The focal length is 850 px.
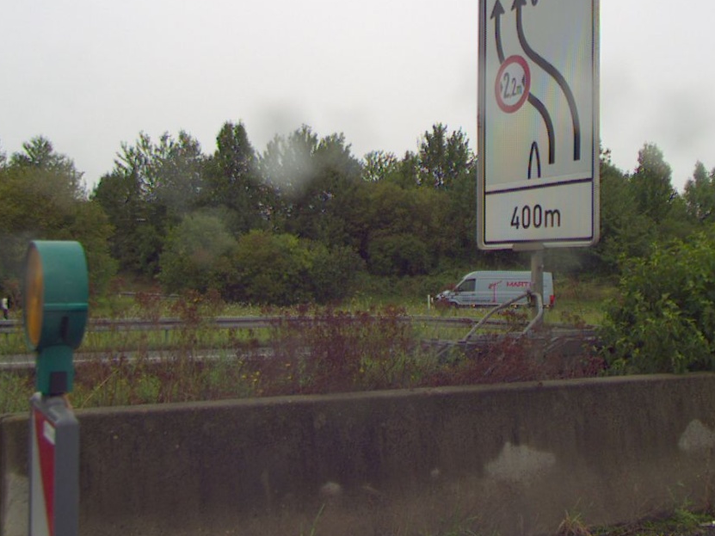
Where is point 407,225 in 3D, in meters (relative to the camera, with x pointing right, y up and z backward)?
(3.57, 2.96, -61.75)

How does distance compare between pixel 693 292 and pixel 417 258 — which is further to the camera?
pixel 417 258

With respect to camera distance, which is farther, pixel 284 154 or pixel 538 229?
pixel 284 154

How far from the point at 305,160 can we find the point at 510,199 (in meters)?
57.0

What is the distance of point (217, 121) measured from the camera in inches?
2590

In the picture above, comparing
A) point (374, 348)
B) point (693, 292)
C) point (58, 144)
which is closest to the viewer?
point (374, 348)

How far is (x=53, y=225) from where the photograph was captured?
33052 mm

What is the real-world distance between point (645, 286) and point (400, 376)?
201 centimetres

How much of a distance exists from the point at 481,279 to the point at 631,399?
4420 centimetres

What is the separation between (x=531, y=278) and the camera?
161 ft

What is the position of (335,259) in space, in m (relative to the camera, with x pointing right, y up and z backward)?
(-1.08, 0.41, -40.39)

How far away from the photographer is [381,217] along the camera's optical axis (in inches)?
2650

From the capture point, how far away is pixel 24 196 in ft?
107

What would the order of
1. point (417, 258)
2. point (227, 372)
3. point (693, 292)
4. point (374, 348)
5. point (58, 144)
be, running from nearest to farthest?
point (374, 348)
point (227, 372)
point (693, 292)
point (417, 258)
point (58, 144)

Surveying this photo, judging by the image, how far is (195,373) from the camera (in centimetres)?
460

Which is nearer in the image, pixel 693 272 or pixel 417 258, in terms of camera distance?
pixel 693 272

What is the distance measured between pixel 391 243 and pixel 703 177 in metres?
27.2

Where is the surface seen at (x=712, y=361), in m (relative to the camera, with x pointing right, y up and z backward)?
(2.28, -0.58, -5.62)

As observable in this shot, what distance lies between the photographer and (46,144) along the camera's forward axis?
70.3 metres

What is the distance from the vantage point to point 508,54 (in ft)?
20.7

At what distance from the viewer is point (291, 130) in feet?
200

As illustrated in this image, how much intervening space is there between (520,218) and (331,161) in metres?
57.4

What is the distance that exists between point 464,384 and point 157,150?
64.5 m
